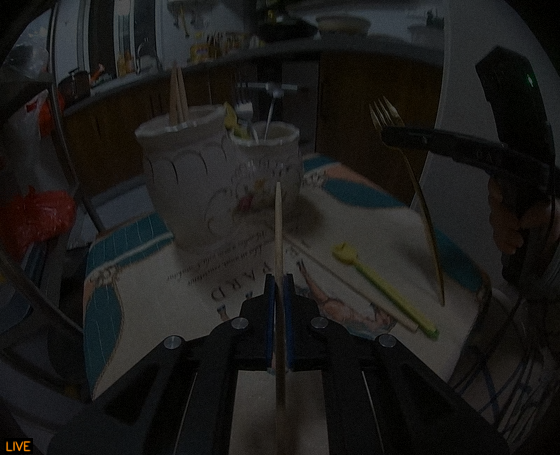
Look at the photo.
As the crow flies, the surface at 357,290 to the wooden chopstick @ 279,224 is 96 millimeters.
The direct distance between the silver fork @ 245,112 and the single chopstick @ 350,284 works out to 228 millimeters.
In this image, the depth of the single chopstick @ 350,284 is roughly 186 millimeters.
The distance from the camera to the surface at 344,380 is 50 millimeters.
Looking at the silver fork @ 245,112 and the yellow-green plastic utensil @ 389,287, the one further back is the silver fork.
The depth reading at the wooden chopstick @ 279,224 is 156 millimeters.
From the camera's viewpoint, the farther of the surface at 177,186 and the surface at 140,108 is the surface at 140,108.
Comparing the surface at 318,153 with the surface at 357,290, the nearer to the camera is the surface at 357,290.
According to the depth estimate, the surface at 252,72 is 820 millimeters from the camera.
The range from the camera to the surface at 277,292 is 119 millimeters.
